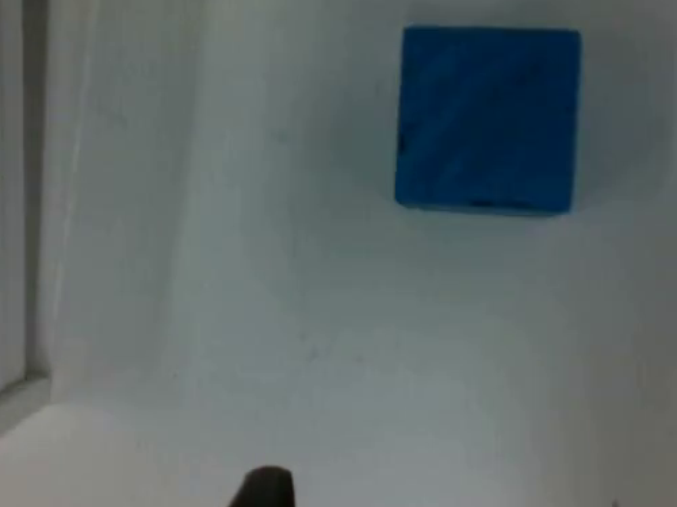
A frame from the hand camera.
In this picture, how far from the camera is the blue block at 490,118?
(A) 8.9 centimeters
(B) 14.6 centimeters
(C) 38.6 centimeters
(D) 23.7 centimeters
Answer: D
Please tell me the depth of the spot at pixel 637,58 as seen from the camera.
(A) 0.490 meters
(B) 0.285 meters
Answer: B
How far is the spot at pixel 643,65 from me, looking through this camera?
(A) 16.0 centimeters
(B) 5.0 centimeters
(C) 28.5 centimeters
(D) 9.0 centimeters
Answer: C
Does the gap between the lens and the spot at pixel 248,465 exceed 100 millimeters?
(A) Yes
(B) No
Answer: A
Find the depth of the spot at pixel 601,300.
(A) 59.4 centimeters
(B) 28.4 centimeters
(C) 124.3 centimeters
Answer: B
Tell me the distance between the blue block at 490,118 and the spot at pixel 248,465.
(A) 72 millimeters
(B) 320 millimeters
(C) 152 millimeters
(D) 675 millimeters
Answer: C
